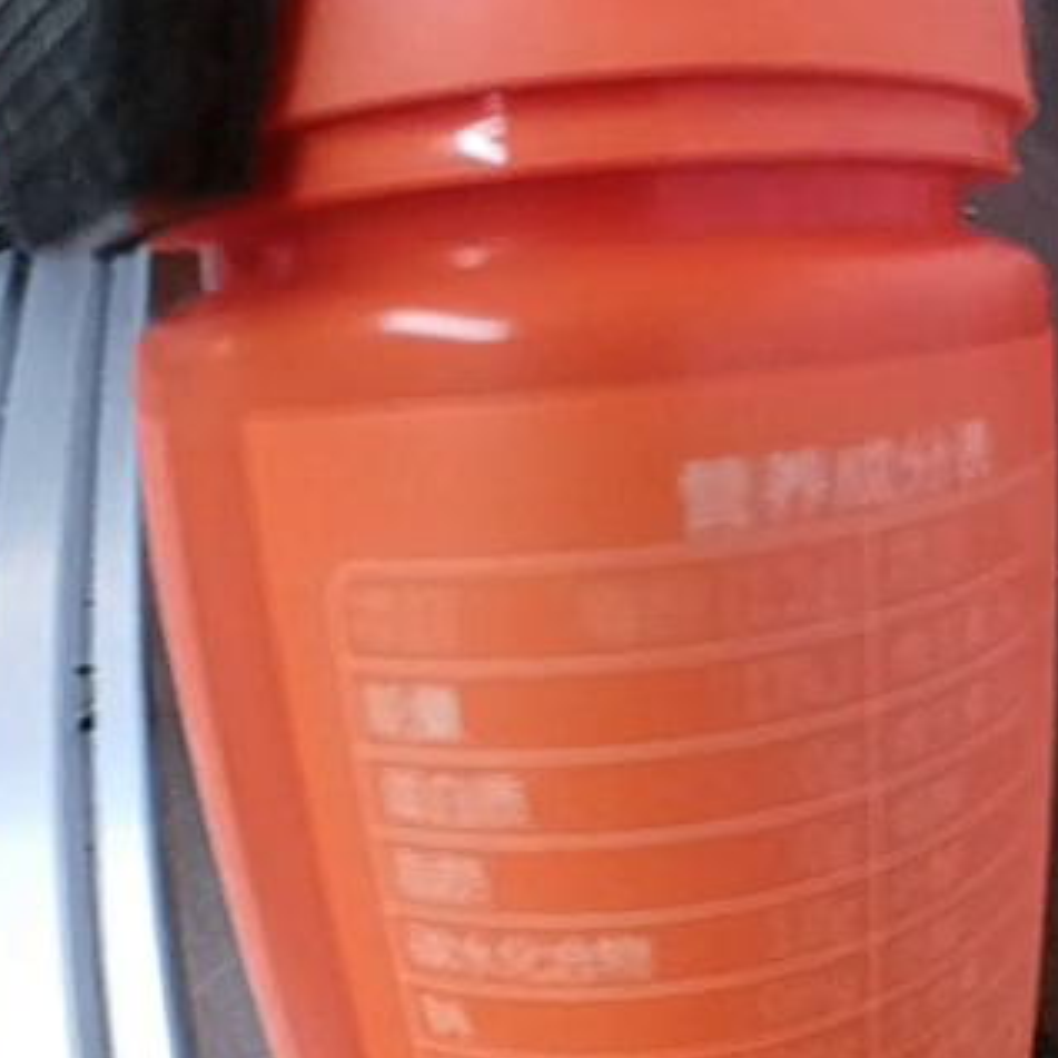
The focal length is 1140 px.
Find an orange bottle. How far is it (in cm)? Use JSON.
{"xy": [602, 422], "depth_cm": 4.4}
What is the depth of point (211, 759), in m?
0.055
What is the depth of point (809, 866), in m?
0.049
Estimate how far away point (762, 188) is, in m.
0.047
